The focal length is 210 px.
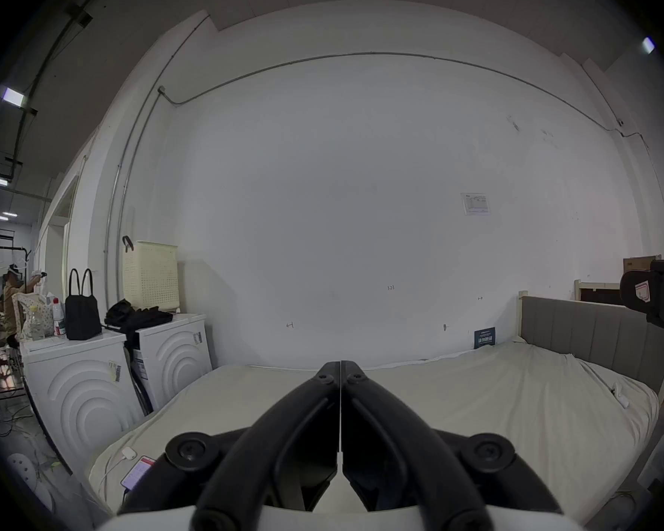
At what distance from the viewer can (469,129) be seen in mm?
1228

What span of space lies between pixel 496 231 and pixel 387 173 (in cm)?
87.3

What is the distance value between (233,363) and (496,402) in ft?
5.254

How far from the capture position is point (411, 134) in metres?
1.287

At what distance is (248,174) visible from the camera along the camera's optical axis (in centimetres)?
143.2

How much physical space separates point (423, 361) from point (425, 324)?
232 mm

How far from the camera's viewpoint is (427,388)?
79.7 centimetres

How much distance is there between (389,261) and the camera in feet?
4.137

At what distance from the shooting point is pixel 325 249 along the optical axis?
131.4cm

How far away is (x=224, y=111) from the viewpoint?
153.6 cm

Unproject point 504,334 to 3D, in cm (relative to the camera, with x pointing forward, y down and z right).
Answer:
(111.6, 48.6, 121.3)

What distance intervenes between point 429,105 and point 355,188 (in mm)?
1019

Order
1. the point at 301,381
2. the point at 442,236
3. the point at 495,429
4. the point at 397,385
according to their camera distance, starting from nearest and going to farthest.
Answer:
the point at 495,429, the point at 397,385, the point at 301,381, the point at 442,236

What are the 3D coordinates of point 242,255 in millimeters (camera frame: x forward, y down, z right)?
(1389, -70, -616)

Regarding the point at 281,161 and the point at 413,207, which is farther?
the point at 281,161

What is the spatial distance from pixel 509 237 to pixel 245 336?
1.997m

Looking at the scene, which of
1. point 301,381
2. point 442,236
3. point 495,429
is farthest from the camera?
point 442,236

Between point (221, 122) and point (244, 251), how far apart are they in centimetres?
131.8

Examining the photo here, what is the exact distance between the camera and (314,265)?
131.7cm

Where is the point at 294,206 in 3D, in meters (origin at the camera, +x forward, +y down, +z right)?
(1.360, -0.390, -0.251)

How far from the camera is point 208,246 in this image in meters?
1.438

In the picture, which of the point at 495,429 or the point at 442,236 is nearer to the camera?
the point at 495,429

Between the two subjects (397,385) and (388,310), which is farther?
(388,310)
